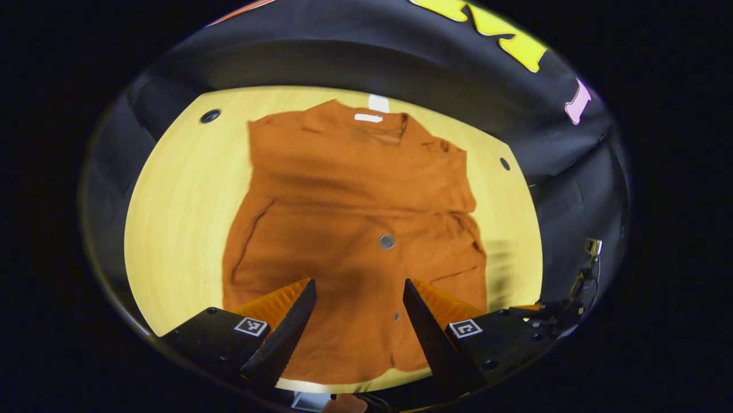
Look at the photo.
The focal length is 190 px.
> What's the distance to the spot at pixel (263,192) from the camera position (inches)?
9 in
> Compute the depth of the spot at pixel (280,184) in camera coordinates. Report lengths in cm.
22 cm
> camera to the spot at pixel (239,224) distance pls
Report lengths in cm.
20 cm
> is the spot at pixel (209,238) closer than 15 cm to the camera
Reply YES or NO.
NO
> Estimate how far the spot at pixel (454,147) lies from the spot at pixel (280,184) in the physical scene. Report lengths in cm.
37 cm
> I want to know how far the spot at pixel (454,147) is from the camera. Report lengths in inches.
14 in
